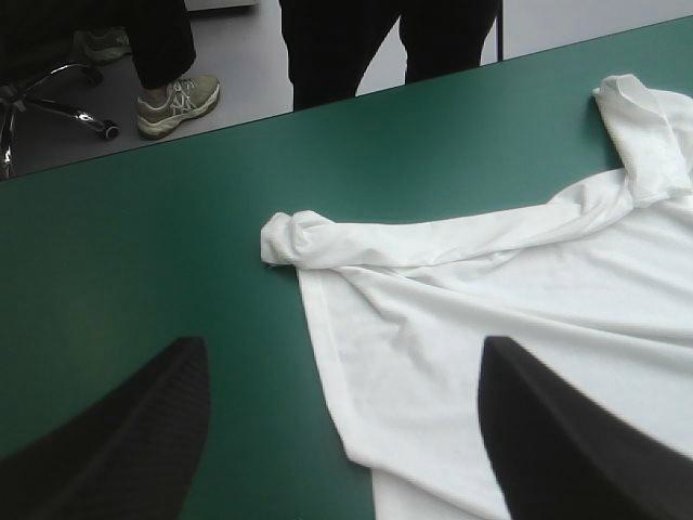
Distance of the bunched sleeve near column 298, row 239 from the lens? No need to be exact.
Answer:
The estimated depth of the bunched sleeve near column 298, row 239 from the camera is 21in.
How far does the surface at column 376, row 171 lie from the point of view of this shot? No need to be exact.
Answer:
From the look of it, the surface at column 376, row 171 is 23in from the camera.
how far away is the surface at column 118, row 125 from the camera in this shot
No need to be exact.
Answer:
From the lens, the surface at column 118, row 125 is about 69in away.
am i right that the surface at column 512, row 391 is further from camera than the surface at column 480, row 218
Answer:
nope
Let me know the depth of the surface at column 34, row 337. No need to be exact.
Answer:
The camera is separated from the surface at column 34, row 337 by 20in.
